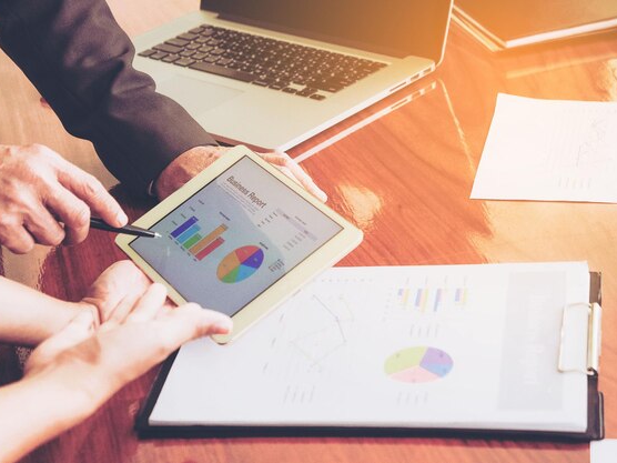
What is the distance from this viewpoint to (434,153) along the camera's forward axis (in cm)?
93

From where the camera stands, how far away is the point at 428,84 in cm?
109

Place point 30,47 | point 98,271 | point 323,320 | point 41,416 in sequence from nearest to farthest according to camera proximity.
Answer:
1. point 41,416
2. point 323,320
3. point 98,271
4. point 30,47

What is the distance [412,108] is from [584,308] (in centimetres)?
46

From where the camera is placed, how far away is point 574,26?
1.12m

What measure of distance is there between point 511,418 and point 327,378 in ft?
0.48

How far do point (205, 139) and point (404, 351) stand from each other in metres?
0.42

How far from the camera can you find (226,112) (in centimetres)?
104

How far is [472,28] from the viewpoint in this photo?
120 centimetres

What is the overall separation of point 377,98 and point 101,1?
1.29ft

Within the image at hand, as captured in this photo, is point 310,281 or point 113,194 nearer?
point 310,281

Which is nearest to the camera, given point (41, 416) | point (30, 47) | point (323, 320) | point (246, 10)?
point (41, 416)

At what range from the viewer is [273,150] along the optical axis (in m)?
0.95

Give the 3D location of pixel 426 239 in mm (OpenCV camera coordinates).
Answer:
(121, 8, 791)

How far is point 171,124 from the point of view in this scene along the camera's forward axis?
3.08 feet

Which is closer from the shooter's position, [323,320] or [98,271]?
[323,320]

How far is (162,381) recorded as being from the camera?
65 cm

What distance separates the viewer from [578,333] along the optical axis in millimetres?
617

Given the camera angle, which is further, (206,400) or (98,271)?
(98,271)

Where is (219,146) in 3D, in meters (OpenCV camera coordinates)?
(-0.11, -0.10, 0.94)

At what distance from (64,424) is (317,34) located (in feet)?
2.61

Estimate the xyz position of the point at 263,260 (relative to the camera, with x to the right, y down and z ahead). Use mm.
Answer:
(-42, 27, 713)

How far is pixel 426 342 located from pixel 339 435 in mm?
107
